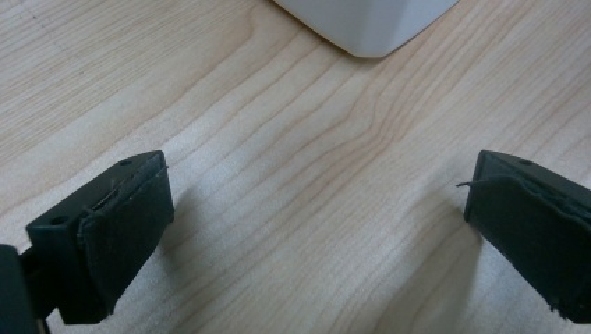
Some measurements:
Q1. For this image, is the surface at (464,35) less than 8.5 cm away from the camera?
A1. no

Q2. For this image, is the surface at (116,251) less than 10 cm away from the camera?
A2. yes

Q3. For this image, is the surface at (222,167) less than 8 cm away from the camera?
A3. no

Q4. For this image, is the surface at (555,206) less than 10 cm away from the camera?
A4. yes

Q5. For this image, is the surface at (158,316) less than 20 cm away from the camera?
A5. yes

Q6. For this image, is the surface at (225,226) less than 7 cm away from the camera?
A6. no

